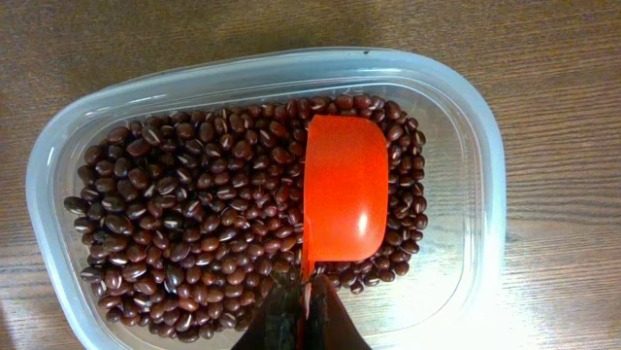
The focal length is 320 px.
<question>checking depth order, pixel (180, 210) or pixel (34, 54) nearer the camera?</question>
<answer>pixel (180, 210)</answer>
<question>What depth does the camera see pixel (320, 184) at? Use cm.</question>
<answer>11.0</answer>
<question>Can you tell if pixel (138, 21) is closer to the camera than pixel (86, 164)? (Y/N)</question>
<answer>N</answer>
